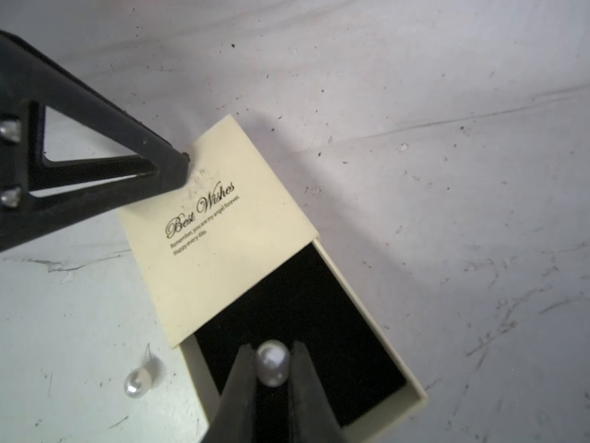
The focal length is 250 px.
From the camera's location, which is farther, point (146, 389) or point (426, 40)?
point (426, 40)

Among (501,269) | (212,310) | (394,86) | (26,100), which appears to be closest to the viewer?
(26,100)

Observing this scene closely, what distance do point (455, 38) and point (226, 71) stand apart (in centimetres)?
15.4

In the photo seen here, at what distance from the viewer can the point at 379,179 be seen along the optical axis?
0.147 metres

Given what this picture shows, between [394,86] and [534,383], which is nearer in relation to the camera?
[534,383]

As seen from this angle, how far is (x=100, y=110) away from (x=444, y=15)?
0.677 feet

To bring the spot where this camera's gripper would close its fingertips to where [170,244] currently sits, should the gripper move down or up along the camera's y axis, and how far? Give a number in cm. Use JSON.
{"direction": "up", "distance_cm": 3.9}

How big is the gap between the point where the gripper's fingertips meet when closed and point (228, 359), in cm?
2.9

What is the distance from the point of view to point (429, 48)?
164 millimetres

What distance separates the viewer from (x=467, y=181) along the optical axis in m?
0.141

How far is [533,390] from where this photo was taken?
0.380 feet

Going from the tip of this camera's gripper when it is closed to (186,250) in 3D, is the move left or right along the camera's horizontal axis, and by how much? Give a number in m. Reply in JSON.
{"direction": "left", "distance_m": 0.042}

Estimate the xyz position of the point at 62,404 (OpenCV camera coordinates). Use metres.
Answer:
(-0.140, 0.102, 0.137)

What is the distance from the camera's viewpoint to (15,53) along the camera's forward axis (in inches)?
2.47

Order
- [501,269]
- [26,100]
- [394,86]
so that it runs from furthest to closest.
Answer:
[394,86] → [501,269] → [26,100]

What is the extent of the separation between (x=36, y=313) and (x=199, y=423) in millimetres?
137

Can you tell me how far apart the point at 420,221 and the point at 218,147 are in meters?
0.112

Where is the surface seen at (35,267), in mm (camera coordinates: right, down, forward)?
(-192, 32, 164)

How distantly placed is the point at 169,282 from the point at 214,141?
69 mm

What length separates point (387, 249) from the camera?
13.7 centimetres

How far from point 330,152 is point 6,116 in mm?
141

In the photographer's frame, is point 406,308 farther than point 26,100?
Yes

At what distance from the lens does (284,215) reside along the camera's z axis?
0.111 meters

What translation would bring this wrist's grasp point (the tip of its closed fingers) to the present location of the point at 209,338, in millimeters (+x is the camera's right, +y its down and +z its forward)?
(-31, 2, 18)

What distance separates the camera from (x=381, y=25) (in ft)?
0.571

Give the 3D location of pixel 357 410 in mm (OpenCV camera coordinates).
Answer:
(25, 71, 105)

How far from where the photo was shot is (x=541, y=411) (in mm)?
114
